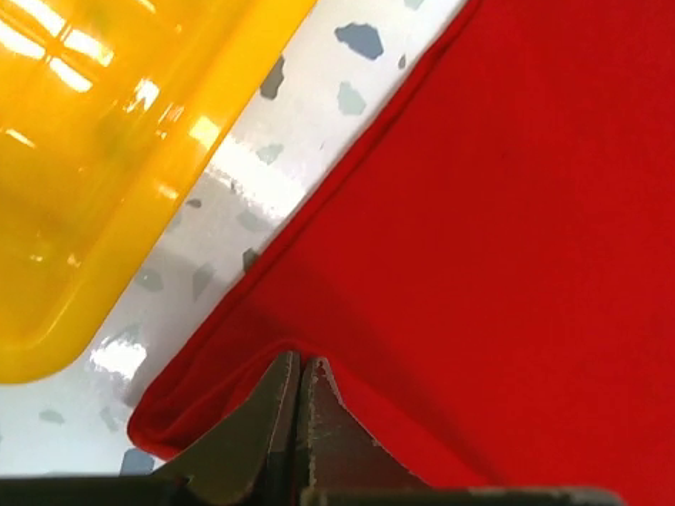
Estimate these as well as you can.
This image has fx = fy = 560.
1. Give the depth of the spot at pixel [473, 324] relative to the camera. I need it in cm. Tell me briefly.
Looking through the camera, the spot at pixel [473, 324] is about 25.3cm away.
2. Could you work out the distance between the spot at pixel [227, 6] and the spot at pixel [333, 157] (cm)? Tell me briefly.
distance from the spot at pixel [227, 6] to the spot at pixel [333, 157] is roughly 6.4cm
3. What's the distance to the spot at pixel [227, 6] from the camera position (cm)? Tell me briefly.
The spot at pixel [227, 6] has a depth from the camera of 17.9cm.
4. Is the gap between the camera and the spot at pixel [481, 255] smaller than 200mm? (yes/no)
No.
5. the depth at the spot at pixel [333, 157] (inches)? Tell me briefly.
The estimated depth of the spot at pixel [333, 157] from the camera is 8.4in.
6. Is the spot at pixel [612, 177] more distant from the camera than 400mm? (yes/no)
No.
